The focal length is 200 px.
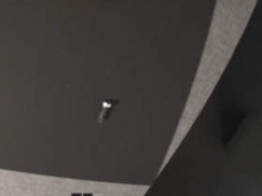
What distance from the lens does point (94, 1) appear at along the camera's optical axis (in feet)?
0.726

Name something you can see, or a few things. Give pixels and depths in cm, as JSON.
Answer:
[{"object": "bolt", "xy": [104, 110], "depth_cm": 25.8}]

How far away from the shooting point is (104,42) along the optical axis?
0.239 meters

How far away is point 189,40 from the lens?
26.1 cm

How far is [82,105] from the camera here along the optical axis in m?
0.258

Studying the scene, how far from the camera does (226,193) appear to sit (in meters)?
1.838

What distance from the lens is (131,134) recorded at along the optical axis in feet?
0.941

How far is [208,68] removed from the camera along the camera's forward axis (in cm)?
28.2

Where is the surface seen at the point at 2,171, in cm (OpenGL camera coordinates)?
(-20.4, -10.8, -26.0)

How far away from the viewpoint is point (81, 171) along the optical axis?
11.36 inches
